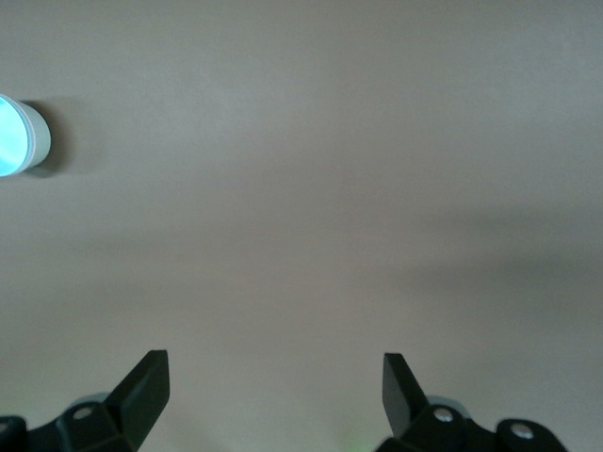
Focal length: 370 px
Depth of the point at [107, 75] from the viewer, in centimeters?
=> About 54 centimeters.
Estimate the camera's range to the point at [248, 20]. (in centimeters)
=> About 50 centimeters.
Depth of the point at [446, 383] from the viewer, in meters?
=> About 0.60 meters.
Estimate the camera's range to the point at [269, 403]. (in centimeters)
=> About 65 centimeters.
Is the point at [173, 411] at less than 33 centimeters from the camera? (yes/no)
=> No.
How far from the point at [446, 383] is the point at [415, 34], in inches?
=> About 21 inches.
